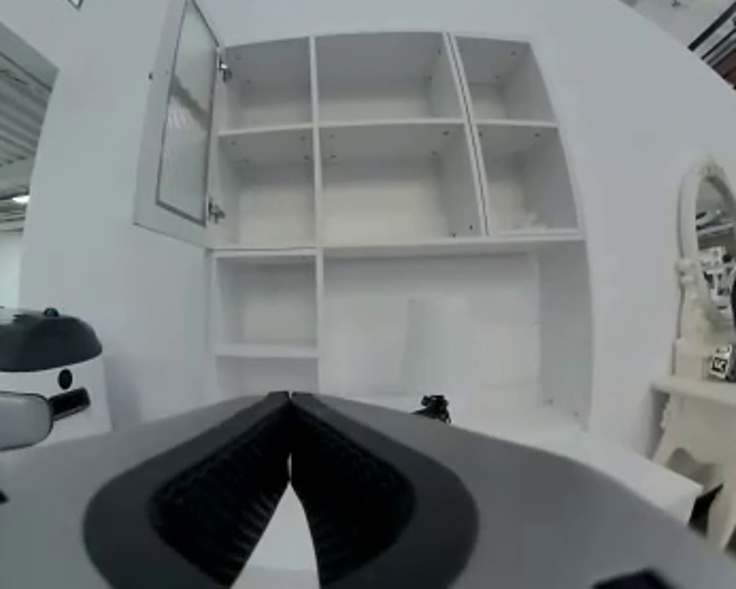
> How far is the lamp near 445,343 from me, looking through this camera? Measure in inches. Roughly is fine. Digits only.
24
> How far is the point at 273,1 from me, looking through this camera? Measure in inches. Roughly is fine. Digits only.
41
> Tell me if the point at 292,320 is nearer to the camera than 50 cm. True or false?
False
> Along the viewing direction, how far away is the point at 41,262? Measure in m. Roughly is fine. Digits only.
0.97
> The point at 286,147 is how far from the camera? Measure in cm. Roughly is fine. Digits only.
88
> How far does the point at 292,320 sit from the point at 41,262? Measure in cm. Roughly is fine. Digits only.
121
